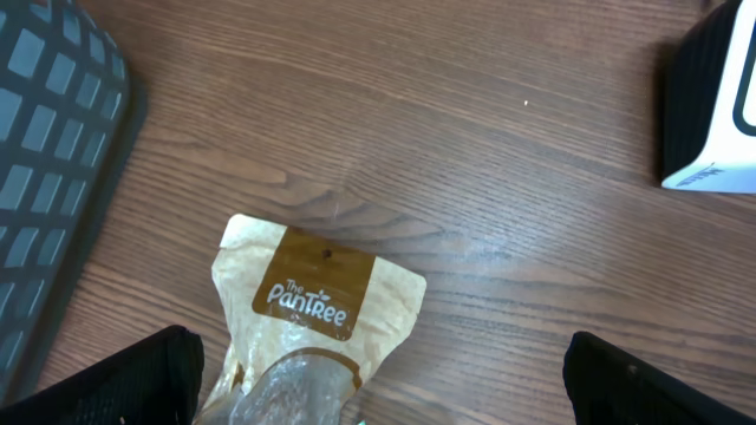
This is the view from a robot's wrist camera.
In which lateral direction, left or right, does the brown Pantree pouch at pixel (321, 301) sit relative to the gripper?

left

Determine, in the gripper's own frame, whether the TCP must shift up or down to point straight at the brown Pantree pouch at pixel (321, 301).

down

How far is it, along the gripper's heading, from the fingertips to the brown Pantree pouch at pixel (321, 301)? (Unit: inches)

5.1 inches

